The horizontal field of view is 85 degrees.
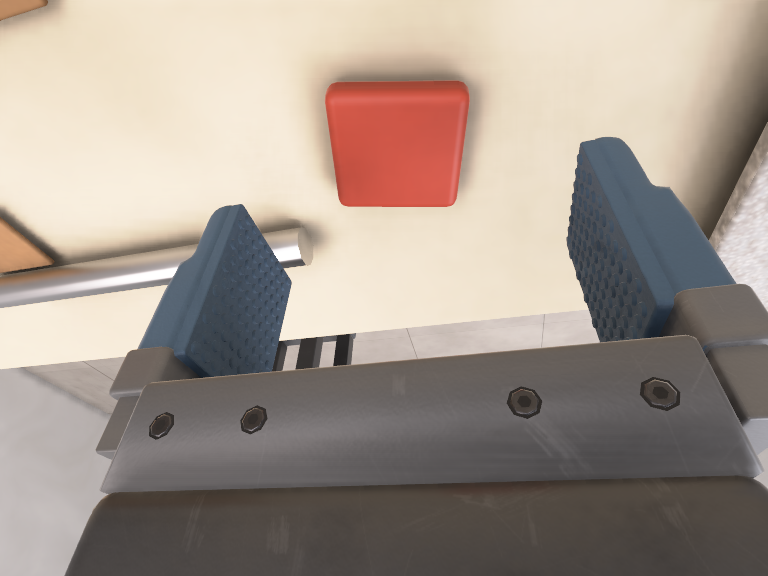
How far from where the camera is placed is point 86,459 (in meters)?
2.23

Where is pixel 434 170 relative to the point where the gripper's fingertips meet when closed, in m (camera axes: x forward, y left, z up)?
(0.024, -0.011, 0.023)

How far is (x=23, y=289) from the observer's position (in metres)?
0.21

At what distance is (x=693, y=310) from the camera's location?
69mm

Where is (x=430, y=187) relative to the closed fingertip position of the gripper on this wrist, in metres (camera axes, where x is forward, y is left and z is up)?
(0.030, -0.010, 0.019)

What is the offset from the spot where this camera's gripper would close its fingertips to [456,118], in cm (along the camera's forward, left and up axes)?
(0.8, -1.6, 3.6)

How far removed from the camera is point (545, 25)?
0.414 feet

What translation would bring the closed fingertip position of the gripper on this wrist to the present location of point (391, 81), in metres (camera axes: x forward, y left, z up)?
(0.008, 0.006, 0.049)

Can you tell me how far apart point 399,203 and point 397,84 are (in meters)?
0.04

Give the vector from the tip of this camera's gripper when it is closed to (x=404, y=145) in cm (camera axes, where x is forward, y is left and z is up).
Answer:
(1.6, 0.1, 3.0)

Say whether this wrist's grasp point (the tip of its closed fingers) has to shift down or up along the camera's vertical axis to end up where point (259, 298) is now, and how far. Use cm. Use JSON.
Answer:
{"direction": "down", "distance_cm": 2.3}

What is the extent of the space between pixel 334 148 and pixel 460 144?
0.04m

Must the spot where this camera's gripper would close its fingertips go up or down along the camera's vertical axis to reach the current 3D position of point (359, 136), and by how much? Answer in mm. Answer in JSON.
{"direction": "up", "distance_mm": 32}

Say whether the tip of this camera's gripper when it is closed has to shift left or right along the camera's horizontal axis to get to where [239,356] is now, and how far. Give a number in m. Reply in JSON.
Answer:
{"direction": "left", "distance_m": 0.047}

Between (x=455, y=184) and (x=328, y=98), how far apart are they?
5.6 centimetres

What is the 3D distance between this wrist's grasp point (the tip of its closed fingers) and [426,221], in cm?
6.1

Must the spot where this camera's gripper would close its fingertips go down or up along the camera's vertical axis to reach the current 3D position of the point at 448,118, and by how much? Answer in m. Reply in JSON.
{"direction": "up", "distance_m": 0.036}

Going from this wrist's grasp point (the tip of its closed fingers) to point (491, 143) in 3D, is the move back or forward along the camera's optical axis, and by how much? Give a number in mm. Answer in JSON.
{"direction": "forward", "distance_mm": 28}

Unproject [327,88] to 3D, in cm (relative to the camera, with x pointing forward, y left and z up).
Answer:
(13.9, 1.9, 6.7)

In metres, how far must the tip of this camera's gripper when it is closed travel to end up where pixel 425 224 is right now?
0.06
